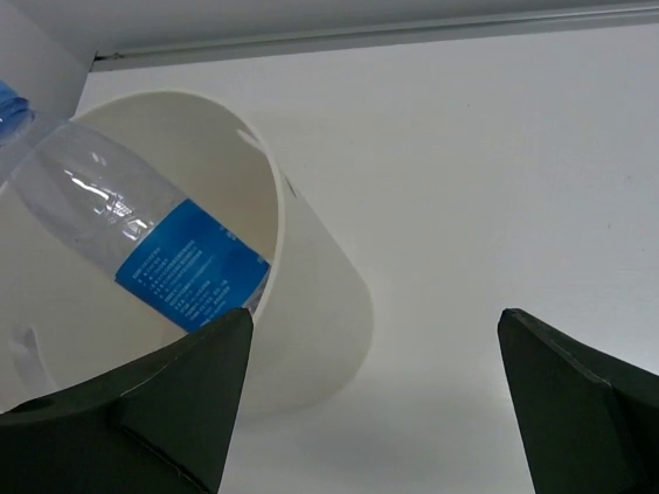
Query: Which way should I jog the tool to line it up with the blue cap at pixel (14, 108), left or right?
Result: Left, I think.
Query: What is the projected distance from the fingertips to the blue cap at pixel (14, 108) along the approach direction?
Result: Still 13.6 centimeters.
